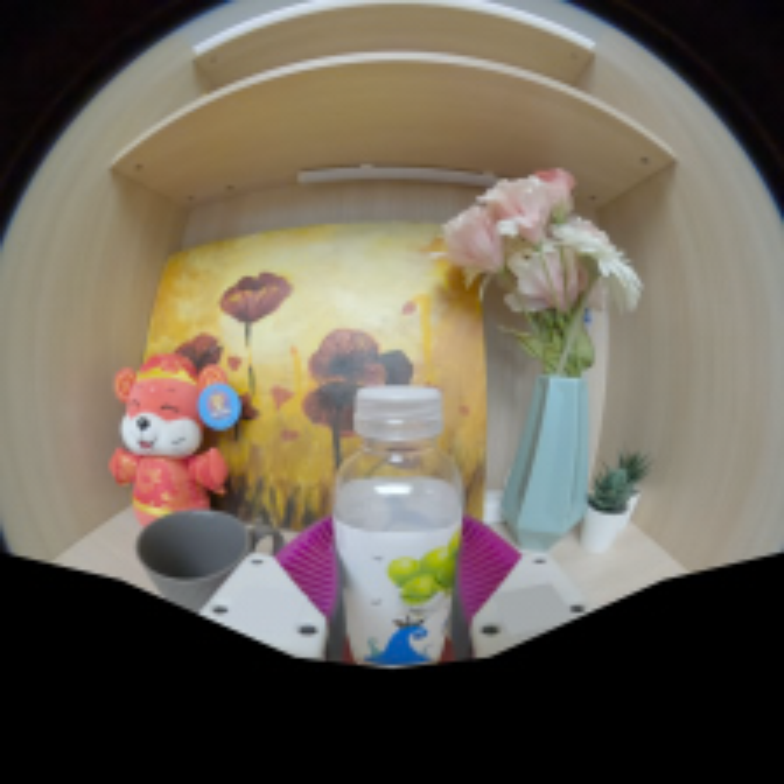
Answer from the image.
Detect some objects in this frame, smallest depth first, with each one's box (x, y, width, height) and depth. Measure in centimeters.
- gray mug: [136, 511, 148, 101], 17.4 cm
- red plush toy: [108, 354, 120, 171], 24.8 cm
- pink flower bouquet: [438, 168, 202, 210], 24.9 cm
- small potted succulent: [581, 466, 53, 87], 26.9 cm
- light blue vase: [504, 374, 84, 179], 27.9 cm
- small potted succulent: [616, 452, 35, 70], 28.9 cm
- yellow flower painting: [147, 224, 339, 304], 35.3 cm

